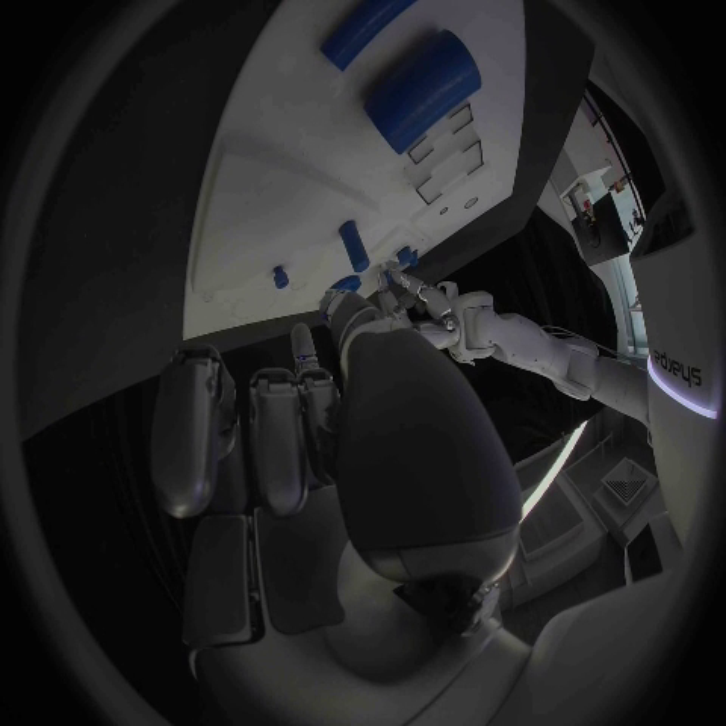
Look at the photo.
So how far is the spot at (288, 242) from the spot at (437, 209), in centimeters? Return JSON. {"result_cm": 19.1}
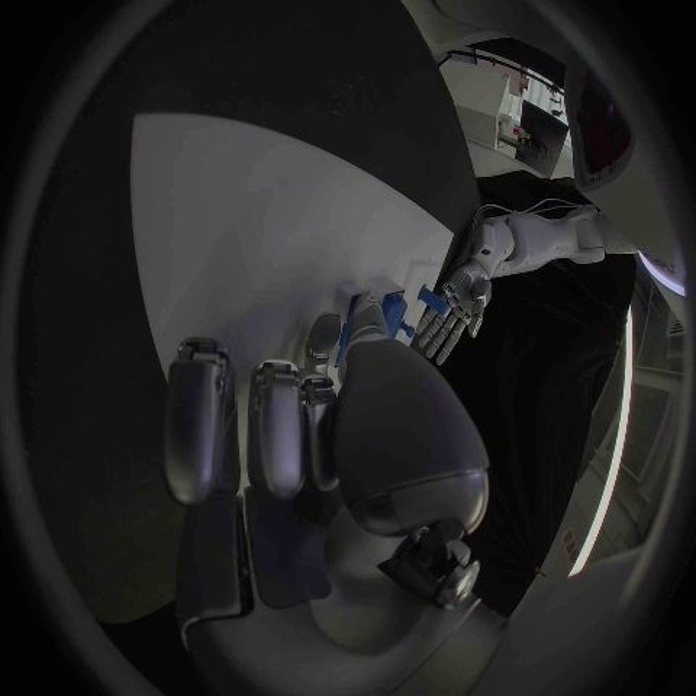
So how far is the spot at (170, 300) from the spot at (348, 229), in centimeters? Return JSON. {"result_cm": 10.9}
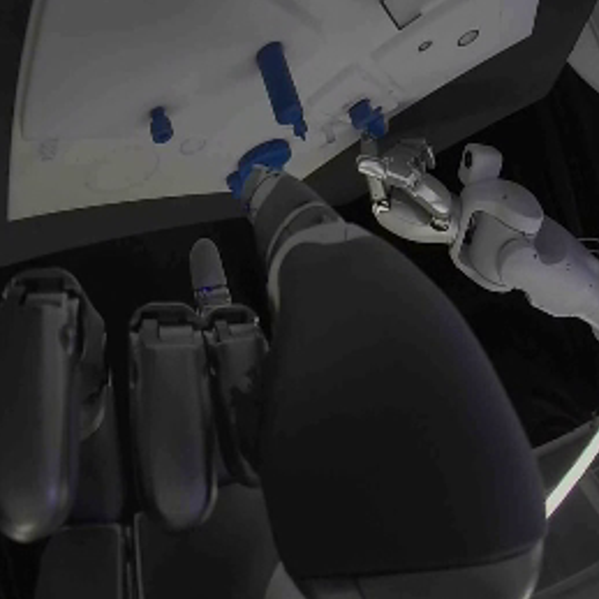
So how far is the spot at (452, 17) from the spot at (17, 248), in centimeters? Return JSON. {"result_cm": 41.9}
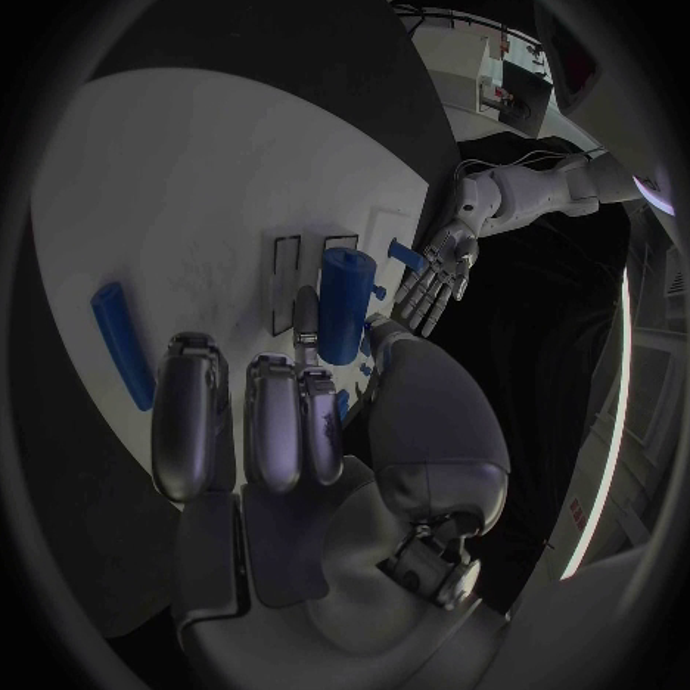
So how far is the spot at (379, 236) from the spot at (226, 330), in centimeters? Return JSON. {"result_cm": 17.1}
